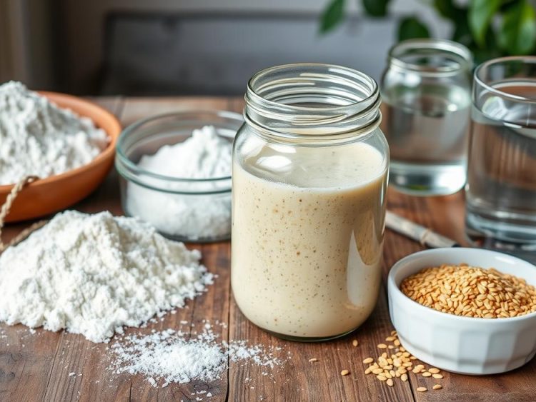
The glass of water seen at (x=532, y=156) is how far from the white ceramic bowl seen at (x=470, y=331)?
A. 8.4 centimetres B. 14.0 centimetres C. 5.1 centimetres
B.

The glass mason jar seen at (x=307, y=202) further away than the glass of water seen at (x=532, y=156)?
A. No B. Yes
A.

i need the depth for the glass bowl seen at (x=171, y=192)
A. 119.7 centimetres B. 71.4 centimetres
B.

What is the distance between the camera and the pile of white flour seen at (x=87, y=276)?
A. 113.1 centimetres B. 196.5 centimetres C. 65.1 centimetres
C.

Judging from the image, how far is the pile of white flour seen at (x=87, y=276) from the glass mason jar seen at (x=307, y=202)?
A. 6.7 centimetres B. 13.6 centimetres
B.

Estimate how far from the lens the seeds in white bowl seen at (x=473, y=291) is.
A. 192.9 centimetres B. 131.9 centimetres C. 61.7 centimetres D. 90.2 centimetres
C.

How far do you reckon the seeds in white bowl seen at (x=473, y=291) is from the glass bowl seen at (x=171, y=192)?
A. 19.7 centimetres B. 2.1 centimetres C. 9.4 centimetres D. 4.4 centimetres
A.

